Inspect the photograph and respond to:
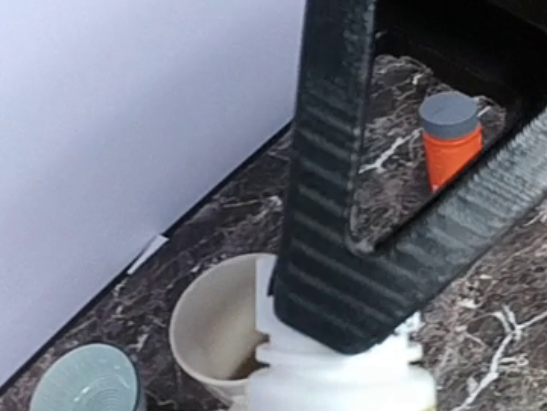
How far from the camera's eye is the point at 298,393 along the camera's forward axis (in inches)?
2.98

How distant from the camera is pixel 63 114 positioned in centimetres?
48.9

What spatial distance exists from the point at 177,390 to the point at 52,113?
28.6cm

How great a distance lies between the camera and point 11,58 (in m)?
0.434

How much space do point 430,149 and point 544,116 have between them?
0.399 metres

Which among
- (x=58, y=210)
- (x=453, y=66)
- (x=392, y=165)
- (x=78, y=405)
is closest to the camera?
(x=453, y=66)

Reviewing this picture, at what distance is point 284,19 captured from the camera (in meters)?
0.640

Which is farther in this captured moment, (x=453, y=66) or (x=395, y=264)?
(x=453, y=66)

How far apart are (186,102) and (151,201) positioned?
0.394ft

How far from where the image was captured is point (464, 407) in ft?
1.135

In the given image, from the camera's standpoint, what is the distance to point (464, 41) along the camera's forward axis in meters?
0.104

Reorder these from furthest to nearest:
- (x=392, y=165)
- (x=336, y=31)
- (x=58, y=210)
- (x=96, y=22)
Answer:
(x=392, y=165), (x=58, y=210), (x=96, y=22), (x=336, y=31)

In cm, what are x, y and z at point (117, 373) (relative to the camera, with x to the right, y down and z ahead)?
(-13.4, 14.2, 41.6)

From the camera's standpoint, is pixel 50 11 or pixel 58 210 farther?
pixel 58 210

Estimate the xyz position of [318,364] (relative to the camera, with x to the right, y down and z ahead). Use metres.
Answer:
(0.006, 0.024, 0.076)

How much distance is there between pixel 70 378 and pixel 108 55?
312 mm

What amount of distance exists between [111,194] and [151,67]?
0.143 metres

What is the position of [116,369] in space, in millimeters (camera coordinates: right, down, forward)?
(-135, 138, 417)

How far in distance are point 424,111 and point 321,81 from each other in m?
0.388

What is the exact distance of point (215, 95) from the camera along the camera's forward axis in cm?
60.8

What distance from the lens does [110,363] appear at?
0.420 meters

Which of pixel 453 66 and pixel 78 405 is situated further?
pixel 78 405

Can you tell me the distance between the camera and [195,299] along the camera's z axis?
333 mm
